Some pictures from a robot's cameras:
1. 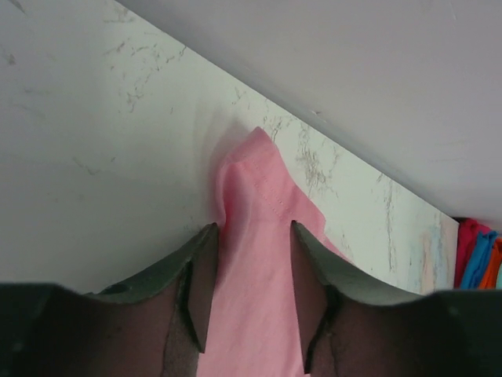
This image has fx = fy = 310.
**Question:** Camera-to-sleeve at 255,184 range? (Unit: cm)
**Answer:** 17 cm

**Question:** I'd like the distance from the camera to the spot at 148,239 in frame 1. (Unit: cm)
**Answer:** 13 cm

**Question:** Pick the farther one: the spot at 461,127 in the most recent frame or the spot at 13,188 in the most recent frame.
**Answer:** the spot at 461,127 in the most recent frame

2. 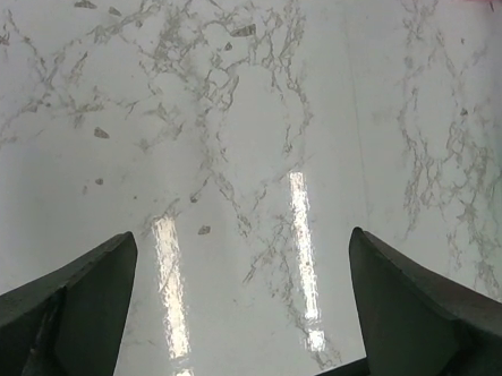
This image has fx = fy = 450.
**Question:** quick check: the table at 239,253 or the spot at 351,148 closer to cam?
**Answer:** the table at 239,253

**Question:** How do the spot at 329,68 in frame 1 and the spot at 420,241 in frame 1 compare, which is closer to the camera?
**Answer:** the spot at 329,68 in frame 1

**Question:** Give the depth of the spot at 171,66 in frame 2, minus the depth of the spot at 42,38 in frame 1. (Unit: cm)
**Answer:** 24 cm

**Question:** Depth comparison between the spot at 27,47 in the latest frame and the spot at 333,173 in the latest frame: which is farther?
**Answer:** the spot at 333,173 in the latest frame

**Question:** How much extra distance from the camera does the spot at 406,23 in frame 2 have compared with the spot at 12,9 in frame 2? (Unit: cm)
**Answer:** 18 cm

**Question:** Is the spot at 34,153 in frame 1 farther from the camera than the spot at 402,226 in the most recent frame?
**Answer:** no

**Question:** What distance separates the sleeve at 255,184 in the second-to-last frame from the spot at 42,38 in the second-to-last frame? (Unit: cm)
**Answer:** 11 cm

